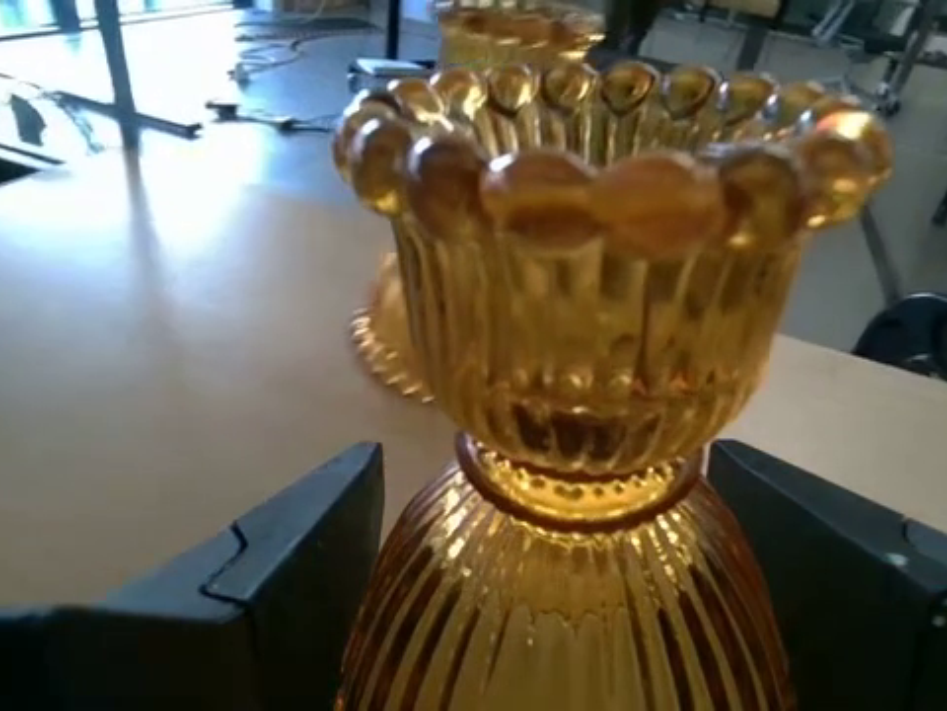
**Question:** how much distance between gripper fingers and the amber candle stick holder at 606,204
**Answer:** Something like 65 millimeters.

